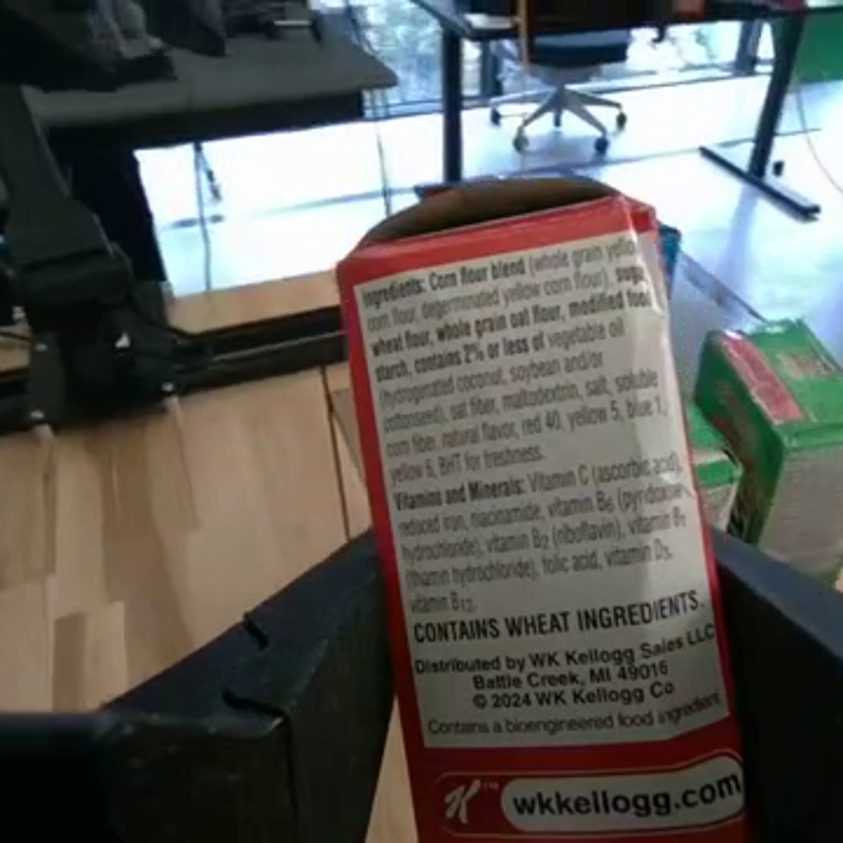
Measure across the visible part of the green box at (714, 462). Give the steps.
Real span ≈ 3.7 cm
Edges: (702, 412), (729, 521)
Span in pixels = √((729 - 702)² + (521 - 412)²) = 112 px
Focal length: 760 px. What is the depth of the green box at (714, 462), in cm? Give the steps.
Depth = focal length · real span / span in pixels = 760 · 3.7 / 112 = 25.1 cm
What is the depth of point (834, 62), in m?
3.718
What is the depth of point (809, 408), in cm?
25.9
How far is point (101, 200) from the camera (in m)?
0.932
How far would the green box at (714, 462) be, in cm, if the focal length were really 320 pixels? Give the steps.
Depth = focal length · real span / span in pixels = 320 · 3.7 / 112 = 10.6 cm
